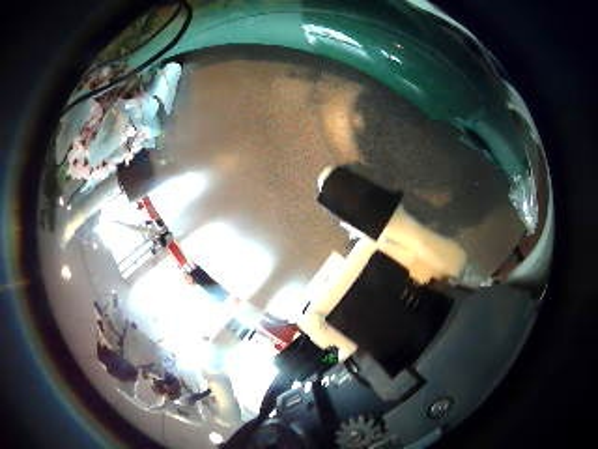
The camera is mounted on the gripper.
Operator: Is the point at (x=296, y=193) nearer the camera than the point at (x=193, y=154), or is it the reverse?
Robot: point at (x=296, y=193)
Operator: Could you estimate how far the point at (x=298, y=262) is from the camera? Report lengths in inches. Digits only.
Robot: 4.6
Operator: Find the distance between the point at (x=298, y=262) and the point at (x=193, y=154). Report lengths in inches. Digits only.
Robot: 5.7
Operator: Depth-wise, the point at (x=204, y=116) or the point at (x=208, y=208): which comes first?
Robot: point at (x=204, y=116)
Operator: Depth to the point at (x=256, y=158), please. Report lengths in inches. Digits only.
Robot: 3.2
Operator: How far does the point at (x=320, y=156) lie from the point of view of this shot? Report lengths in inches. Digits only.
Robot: 2.5
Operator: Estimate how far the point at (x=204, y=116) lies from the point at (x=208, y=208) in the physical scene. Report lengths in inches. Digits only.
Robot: 4.0
